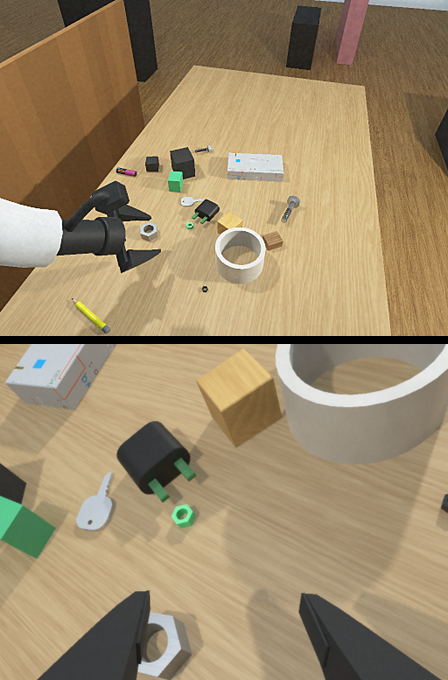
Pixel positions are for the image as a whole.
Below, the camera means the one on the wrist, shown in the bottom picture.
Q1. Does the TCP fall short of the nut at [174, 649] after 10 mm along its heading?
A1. yes

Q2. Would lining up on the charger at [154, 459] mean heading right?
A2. no

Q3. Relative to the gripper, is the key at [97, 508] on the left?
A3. yes

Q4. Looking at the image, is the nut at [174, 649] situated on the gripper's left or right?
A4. I'm going with left.

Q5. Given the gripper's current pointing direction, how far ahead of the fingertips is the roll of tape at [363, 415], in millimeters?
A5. 69 mm in the pointing direction.

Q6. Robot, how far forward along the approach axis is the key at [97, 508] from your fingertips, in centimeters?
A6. Approximately 13.2 cm.

